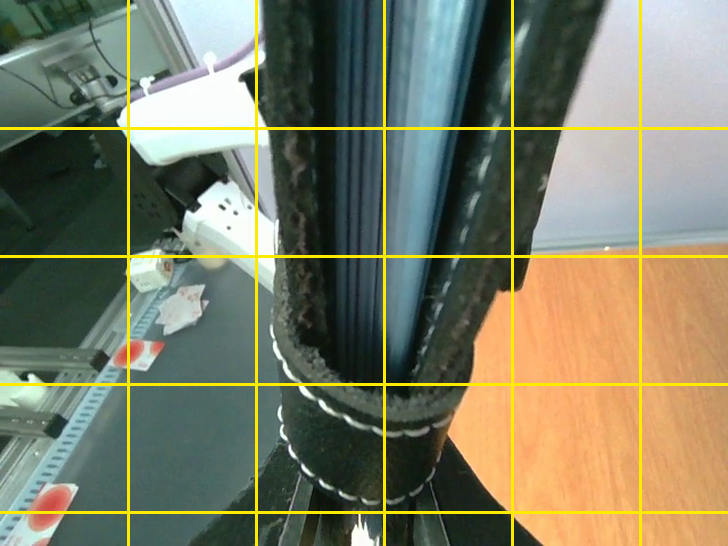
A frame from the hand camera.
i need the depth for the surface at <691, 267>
About 597 millimetres.

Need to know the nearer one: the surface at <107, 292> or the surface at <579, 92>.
The surface at <579, 92>.

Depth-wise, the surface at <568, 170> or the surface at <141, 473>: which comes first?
The surface at <141, 473>.

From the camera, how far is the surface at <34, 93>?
About 703 millimetres.

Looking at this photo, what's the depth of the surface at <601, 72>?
About 558 millimetres.

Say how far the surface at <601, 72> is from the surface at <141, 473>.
About 777 millimetres.

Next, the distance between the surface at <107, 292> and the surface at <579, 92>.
About 2390 millimetres.

